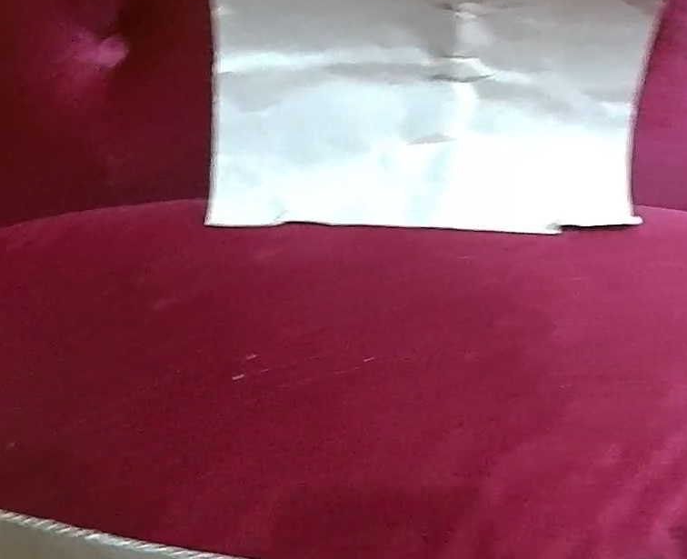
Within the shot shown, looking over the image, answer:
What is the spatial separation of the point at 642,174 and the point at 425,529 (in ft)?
1.08

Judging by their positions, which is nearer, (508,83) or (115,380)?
(115,380)

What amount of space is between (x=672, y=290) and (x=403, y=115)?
0.22m

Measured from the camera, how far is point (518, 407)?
263 millimetres

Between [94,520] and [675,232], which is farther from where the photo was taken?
[675,232]

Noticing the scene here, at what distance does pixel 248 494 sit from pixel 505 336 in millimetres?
161

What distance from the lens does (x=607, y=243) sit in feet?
1.17

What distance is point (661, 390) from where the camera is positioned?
261mm

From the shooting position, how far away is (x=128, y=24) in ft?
1.30

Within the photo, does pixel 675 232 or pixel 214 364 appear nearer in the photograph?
pixel 214 364

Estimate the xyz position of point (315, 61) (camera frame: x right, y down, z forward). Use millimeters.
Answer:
(-21, -159, 382)

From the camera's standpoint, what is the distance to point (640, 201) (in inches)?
15.80

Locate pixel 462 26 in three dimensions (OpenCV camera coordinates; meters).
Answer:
(0.077, -0.179, 0.354)

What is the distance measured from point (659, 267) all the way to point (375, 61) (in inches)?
9.47

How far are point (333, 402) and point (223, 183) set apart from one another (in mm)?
206

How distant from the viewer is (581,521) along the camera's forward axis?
0.702 feet

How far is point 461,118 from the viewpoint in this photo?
0.39 metres

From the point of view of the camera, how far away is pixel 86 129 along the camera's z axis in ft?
1.44

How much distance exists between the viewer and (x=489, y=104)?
1.260ft

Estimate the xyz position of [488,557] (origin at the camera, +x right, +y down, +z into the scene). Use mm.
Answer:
(61, 115, 208)

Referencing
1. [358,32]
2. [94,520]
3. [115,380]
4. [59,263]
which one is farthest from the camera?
[59,263]

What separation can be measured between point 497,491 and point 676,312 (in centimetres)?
17.5

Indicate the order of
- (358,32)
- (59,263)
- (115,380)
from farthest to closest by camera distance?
(59,263)
(358,32)
(115,380)
